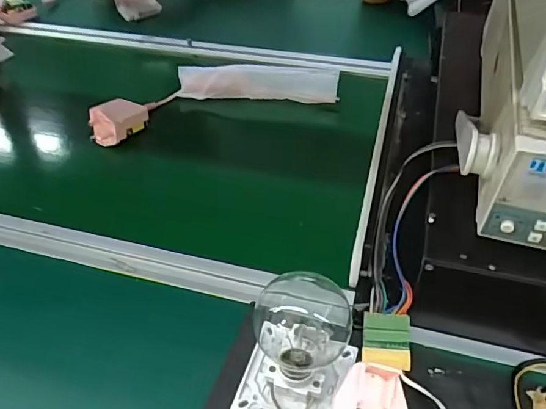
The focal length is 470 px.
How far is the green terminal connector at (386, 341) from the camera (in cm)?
41.6
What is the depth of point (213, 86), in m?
0.671
